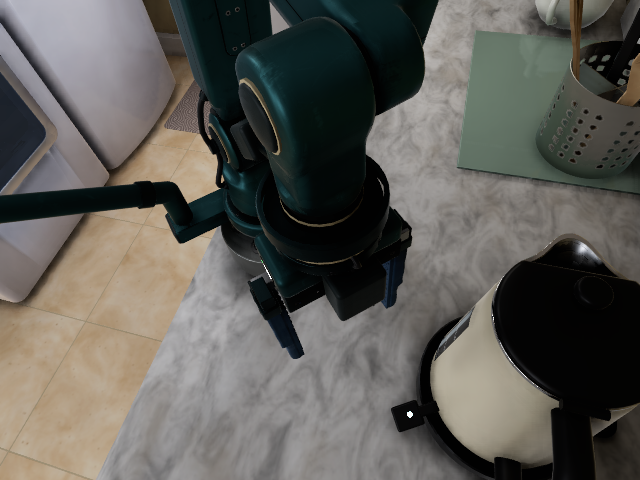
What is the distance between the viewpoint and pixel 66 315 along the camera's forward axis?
5.320 feet

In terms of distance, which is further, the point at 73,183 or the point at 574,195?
the point at 73,183

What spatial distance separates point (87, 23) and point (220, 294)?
1591 millimetres

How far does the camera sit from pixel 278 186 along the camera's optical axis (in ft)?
0.66

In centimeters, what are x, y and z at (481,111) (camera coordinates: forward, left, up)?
(73.1, -27.8, 22.2)

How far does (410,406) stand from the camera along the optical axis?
45.3 centimetres

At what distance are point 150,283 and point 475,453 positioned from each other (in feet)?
4.91

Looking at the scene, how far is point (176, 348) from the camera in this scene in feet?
1.77

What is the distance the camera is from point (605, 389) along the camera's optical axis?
0.900 feet

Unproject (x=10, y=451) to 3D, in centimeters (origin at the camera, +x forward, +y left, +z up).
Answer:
(136.9, 100.0, -68.3)

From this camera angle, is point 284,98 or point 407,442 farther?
point 407,442

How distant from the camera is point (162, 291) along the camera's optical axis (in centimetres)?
165.0

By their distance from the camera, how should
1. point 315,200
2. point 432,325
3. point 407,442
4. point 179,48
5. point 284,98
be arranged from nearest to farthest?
point 284,98
point 315,200
point 407,442
point 432,325
point 179,48

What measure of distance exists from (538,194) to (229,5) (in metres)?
0.52

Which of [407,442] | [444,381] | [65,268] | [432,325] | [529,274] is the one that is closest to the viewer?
[529,274]

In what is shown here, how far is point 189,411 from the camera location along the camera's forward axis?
49.8 centimetres

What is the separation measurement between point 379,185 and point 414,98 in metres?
0.61

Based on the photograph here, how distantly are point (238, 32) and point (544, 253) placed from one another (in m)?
0.30

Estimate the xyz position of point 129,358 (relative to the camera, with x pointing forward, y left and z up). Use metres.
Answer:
(1.511, 0.679, -0.422)

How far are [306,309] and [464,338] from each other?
236 mm

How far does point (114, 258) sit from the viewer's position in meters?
1.75

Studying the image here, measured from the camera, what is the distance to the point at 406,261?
587 mm

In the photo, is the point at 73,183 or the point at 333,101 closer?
the point at 333,101
